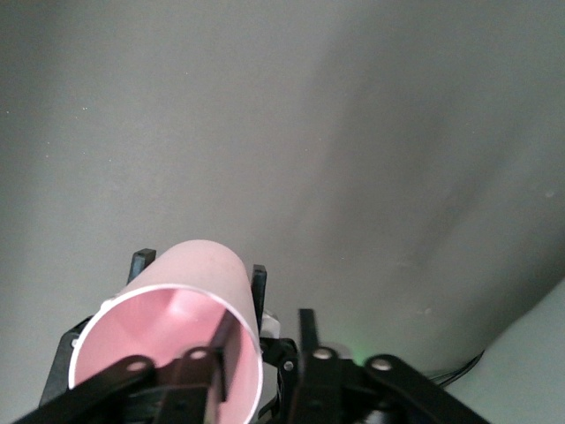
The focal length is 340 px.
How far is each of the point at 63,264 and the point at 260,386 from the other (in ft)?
1.985

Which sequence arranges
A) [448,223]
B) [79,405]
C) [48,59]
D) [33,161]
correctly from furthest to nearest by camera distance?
[448,223] > [33,161] > [48,59] > [79,405]

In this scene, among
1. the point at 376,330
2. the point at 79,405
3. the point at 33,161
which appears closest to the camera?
the point at 79,405

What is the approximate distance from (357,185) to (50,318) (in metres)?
0.642

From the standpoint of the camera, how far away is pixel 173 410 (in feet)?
0.282

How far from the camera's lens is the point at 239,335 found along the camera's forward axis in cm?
16.0

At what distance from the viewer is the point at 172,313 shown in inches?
8.30

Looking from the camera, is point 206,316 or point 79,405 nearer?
point 79,405

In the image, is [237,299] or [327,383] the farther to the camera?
[237,299]

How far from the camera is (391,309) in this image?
726 millimetres

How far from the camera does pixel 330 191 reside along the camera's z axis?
0.588 m

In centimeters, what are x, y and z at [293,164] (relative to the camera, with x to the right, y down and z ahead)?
(1.4, -8.0, 56.1)

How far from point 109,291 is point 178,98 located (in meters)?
0.394

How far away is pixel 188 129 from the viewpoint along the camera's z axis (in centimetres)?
52.2

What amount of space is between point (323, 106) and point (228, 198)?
0.705 feet

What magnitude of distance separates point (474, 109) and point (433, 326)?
475 millimetres

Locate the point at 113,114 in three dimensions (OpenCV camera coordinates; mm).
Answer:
(-253, -146, 501)

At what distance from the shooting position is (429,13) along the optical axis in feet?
1.551

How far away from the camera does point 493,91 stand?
0.528m

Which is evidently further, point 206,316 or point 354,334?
point 354,334

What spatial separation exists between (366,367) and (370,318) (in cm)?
66.3

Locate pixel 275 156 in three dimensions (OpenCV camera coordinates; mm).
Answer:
(-15, -91, 552)

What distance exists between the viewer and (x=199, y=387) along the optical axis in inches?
3.82
